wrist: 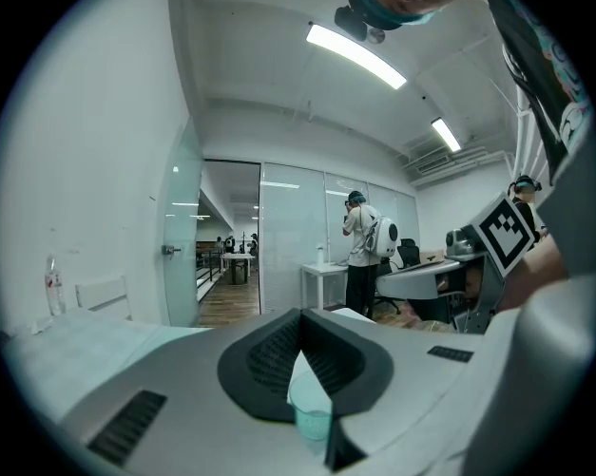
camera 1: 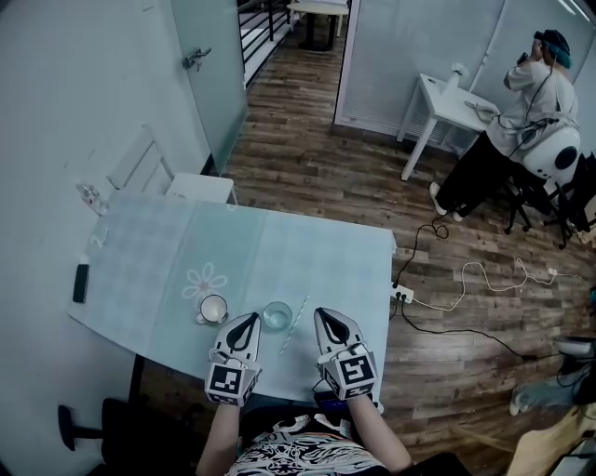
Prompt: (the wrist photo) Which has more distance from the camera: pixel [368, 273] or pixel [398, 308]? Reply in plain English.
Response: Pixel [398, 308], by depth.

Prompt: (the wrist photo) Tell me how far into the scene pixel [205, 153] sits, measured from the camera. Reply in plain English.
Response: Maybe 1.69 meters.

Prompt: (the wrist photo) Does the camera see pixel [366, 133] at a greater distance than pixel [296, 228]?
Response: Yes

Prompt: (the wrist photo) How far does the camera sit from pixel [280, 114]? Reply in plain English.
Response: 2.13 meters, roughly.

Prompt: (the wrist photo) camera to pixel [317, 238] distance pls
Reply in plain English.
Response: It's roughly 2.22 meters from the lens.

